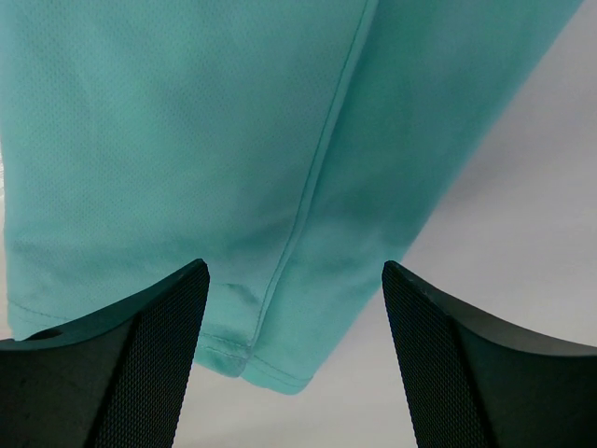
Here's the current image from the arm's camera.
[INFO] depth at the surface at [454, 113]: 14.3 cm.
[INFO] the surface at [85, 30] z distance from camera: 12.5 cm.
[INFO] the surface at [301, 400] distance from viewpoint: 24.7 cm.
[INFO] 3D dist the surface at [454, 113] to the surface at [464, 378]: 10.4 cm.
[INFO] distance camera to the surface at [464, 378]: 7.6 cm.
